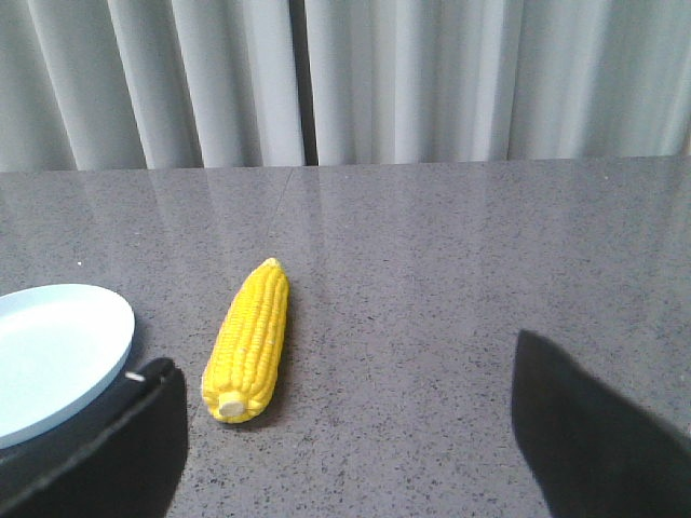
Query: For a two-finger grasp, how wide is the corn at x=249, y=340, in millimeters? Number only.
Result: 49
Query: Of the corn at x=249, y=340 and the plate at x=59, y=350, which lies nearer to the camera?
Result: corn
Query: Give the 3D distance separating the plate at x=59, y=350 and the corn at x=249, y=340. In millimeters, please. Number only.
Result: 182
